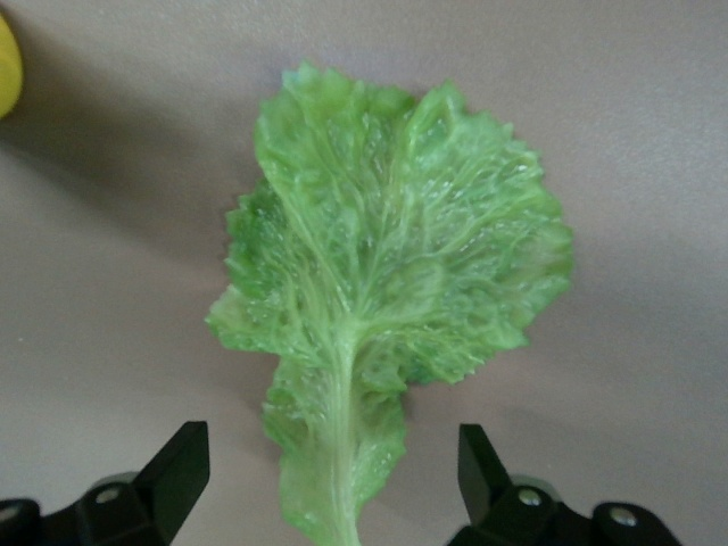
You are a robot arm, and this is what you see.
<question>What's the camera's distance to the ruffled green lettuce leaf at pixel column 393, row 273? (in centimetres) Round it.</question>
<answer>14 cm or so.</answer>
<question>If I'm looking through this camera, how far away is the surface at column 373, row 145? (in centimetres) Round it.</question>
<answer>Roughly 14 cm from the viewpoint.</answer>
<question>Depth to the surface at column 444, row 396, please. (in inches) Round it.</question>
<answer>The surface at column 444, row 396 sits about 7 in away.</answer>
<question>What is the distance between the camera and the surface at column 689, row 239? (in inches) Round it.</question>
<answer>It's roughly 6 in from the lens.</answer>
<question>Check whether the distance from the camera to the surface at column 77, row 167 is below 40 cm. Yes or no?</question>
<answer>Yes</answer>
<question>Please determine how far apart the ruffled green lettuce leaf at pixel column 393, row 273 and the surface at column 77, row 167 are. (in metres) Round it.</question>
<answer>It's about 0.13 m.</answer>
